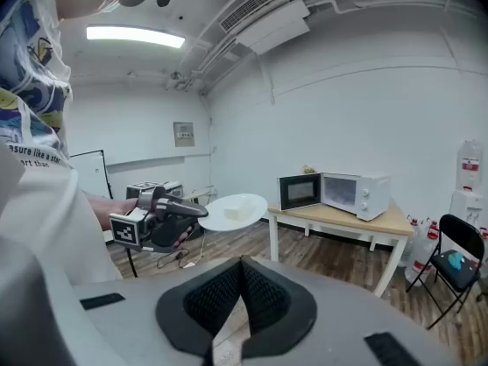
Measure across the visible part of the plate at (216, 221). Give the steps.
True size: about 14.9 cm
Edges: (198, 219), (267, 205)
Size in the image = sqrt((267 - 198)^2 + (219 - 205)^2) = 70 px
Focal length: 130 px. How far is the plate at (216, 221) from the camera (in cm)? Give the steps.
Distance = focal length * true size / size in the image = 130 * 14.9 / 70 = 27.7 cm
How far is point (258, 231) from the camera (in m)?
2.11
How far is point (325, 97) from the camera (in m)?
1.26
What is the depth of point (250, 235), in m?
2.04
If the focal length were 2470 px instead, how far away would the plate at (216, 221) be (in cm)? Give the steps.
Distance = focal length * true size / size in the image = 2470 * 14.9 / 70 = 525.8 cm
